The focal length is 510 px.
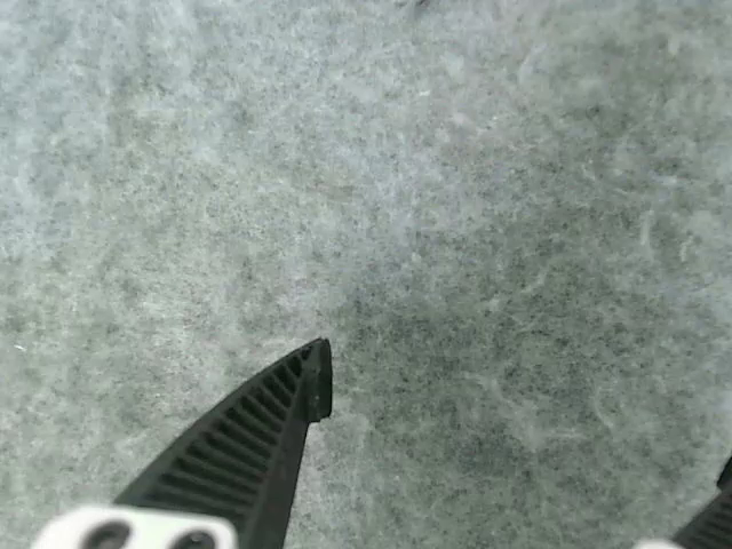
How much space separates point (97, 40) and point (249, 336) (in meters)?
0.104

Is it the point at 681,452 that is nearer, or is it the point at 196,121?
the point at 681,452

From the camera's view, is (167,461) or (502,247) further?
(502,247)

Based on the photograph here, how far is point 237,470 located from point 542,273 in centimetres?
9.4

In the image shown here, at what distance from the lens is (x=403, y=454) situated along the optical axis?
13.6 centimetres

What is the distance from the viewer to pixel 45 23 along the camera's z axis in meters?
0.162

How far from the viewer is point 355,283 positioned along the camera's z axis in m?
0.143

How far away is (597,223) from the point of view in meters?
0.140

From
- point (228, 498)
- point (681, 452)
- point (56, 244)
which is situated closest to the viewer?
point (228, 498)

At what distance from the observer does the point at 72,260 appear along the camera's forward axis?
5.93 inches

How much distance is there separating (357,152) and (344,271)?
3.5 cm

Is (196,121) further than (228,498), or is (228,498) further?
(196,121)

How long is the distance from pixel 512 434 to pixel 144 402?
100mm

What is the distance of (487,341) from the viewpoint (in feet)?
0.454

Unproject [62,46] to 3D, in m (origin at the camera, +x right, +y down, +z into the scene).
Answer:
(-0.098, -0.071, 0.160)

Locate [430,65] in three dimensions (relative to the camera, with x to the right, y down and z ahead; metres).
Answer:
(0.016, -0.061, 0.150)

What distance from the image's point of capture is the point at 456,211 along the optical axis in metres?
0.144

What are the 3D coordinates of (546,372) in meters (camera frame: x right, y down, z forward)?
(0.045, 0.026, 0.136)

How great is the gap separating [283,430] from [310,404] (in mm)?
16

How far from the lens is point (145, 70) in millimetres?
157

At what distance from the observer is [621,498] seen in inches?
5.15

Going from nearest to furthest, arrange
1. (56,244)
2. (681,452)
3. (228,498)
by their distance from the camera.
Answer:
1. (228,498)
2. (681,452)
3. (56,244)

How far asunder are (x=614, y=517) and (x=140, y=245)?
147 mm
